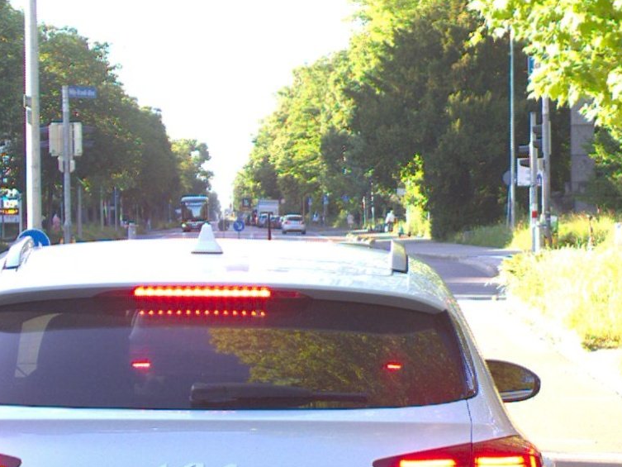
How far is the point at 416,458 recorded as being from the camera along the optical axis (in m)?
6.22

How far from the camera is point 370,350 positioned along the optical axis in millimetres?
6547

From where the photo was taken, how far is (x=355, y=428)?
6199mm

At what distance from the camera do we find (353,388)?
6.30 meters

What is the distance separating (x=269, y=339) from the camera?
6.47 m

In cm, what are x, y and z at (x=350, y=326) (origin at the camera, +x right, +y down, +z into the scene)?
(9, 21, 651)

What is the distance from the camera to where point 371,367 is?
6.51 m

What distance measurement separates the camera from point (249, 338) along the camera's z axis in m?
6.41

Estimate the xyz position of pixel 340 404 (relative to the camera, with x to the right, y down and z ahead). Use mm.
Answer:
(65, 371, 6185)

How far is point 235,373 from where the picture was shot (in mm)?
6206

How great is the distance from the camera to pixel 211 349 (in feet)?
21.0
